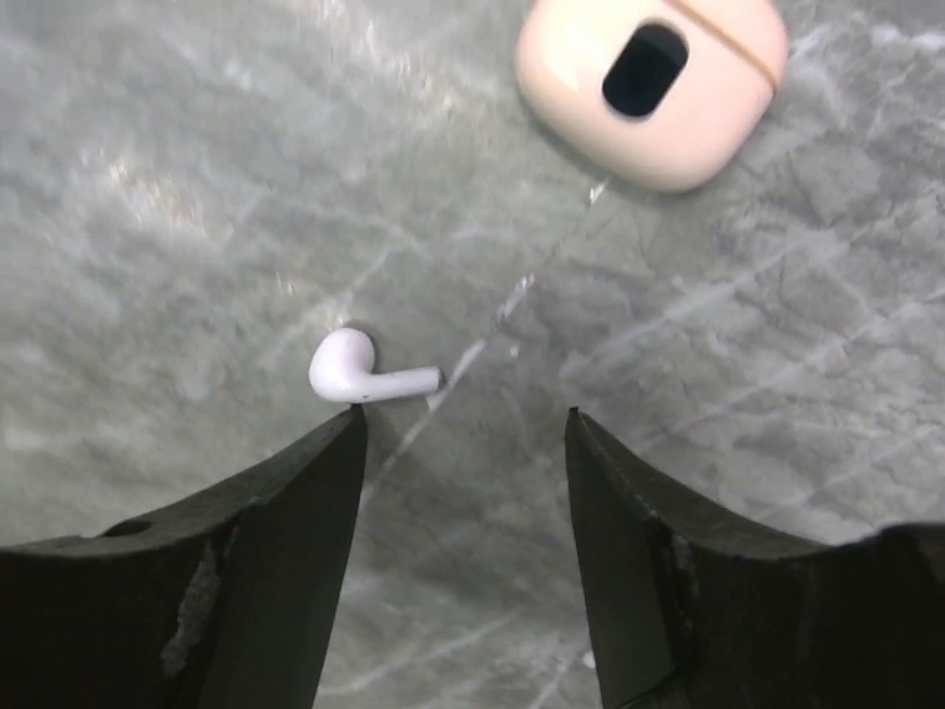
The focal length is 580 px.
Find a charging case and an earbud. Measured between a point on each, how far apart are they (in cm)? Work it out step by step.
Charging case: at (657, 87), depth ≈ 11.6 cm
Earbud: at (343, 362), depth ≈ 14.4 cm
Gap across the image ≈ 8.9 cm
Depth gap = 14.4 - 11.6 = 2.8 cm
Total distance = √(gap across the image² + depth gap²) = √(8.9² + 2.8²) = 9.3 cm
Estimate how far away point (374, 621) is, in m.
0.168
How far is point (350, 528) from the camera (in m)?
0.133
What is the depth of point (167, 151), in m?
0.141
